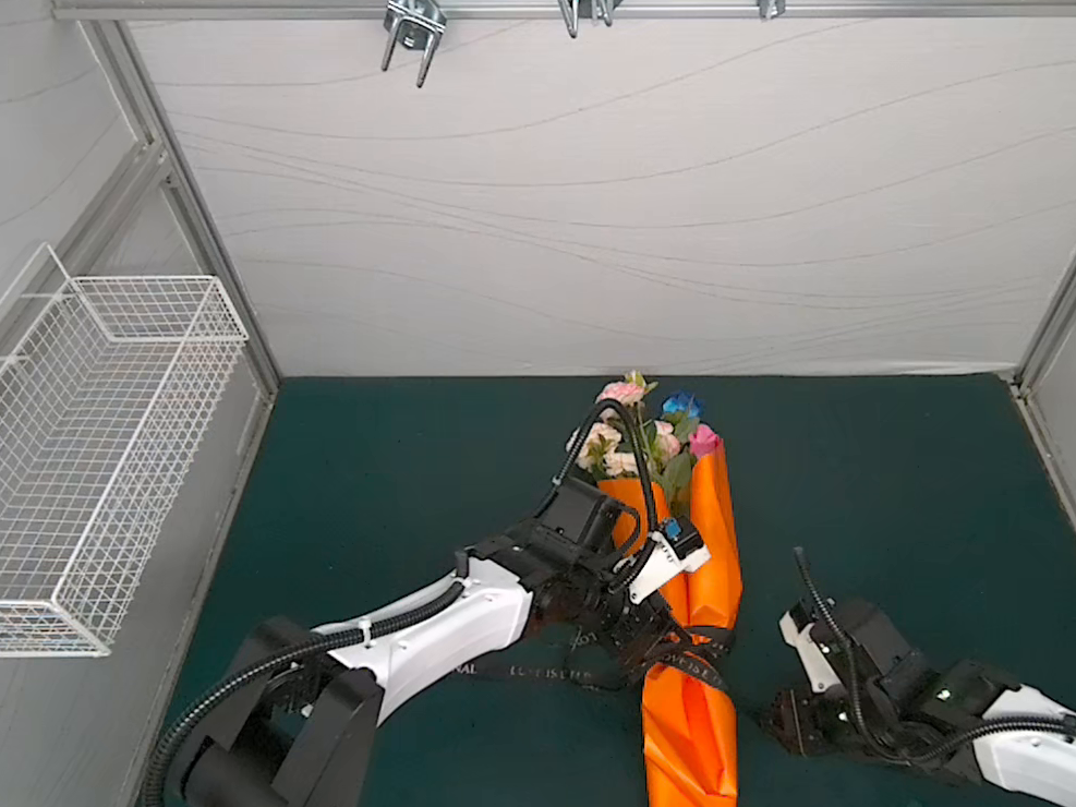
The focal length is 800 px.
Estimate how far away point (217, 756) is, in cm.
46.9
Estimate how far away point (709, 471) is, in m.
0.957
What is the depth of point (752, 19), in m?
0.815
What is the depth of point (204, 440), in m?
0.739
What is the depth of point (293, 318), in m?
1.172
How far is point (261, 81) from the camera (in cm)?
91.2
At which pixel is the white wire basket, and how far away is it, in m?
(25, 506), 0.696 m
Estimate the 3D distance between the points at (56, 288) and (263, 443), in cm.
44.5
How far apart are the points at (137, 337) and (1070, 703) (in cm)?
91.2
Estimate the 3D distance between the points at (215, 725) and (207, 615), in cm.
58.4
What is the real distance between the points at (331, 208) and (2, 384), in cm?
46.0
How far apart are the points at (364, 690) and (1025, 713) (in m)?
0.462
